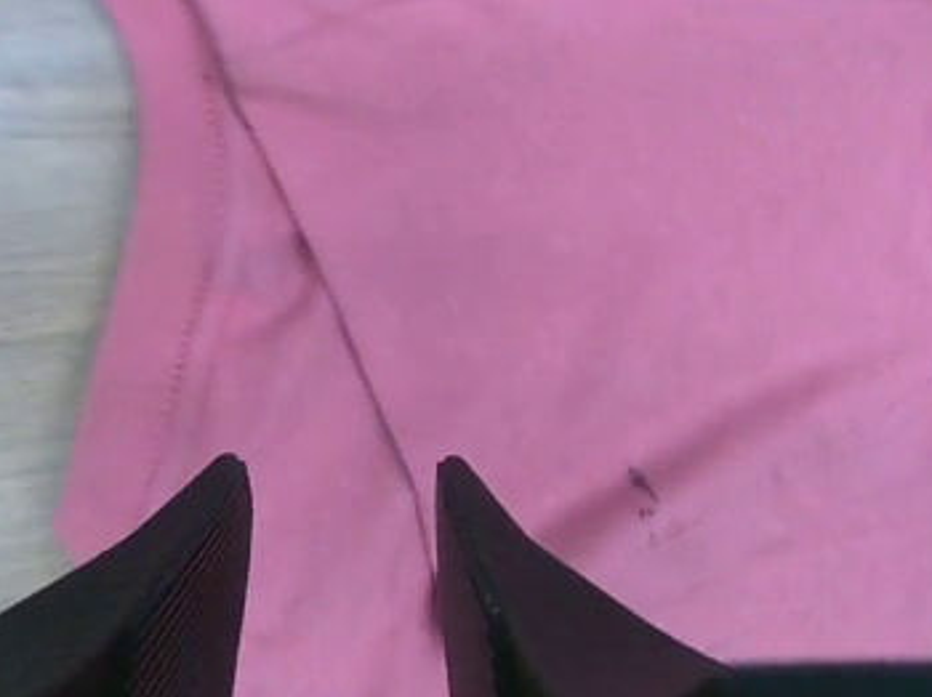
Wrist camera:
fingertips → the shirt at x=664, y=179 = 5.7 in
